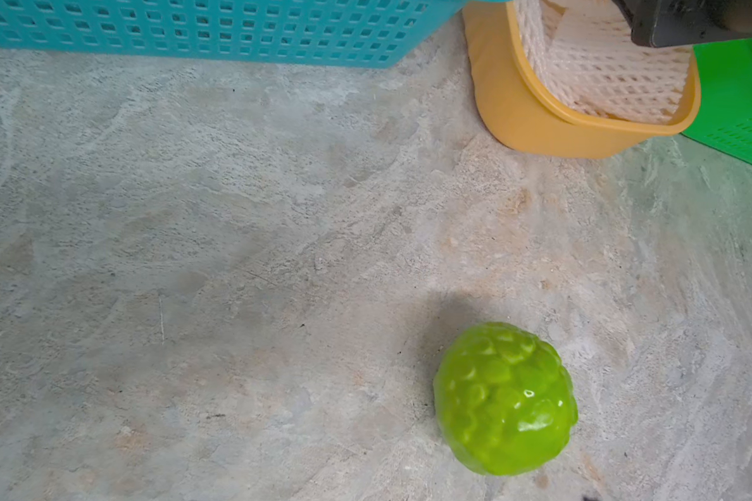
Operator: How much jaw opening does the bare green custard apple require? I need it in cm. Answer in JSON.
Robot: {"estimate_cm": 6.9}
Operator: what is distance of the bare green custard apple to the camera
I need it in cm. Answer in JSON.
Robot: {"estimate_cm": 20.3}
